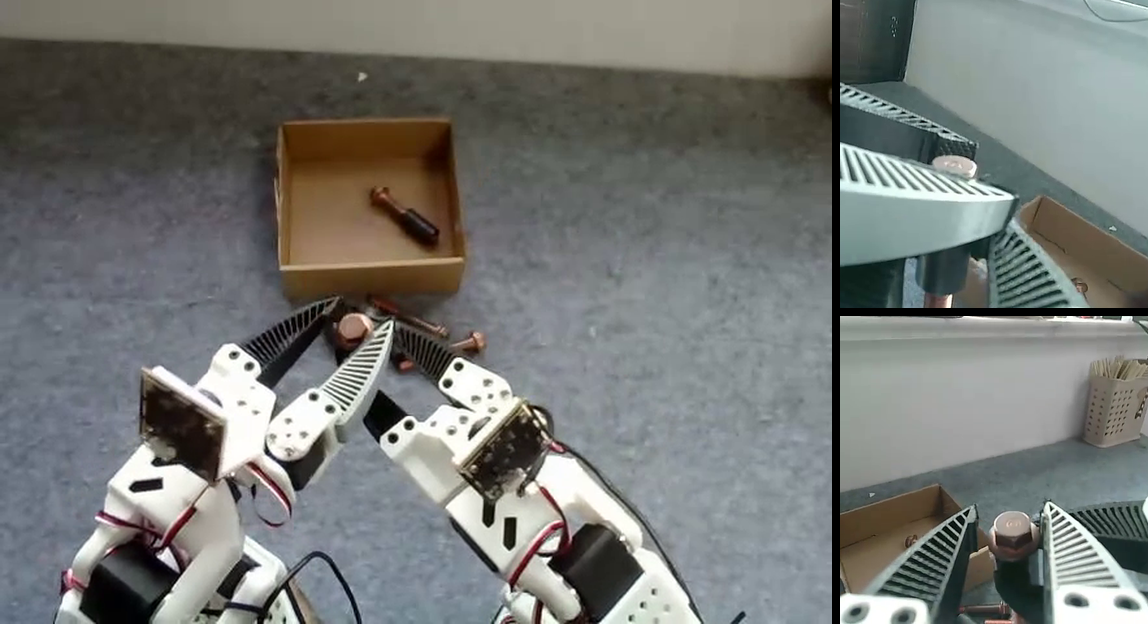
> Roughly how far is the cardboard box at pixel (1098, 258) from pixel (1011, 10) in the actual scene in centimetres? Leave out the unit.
39.9
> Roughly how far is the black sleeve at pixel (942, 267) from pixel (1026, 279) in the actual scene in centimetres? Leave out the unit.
3.3
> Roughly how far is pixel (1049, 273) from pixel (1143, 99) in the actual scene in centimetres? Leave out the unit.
42.7
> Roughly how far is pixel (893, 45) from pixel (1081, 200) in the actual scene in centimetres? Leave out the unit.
52.9
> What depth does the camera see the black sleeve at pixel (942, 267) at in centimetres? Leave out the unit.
11.0
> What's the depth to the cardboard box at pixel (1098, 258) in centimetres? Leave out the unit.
39.6
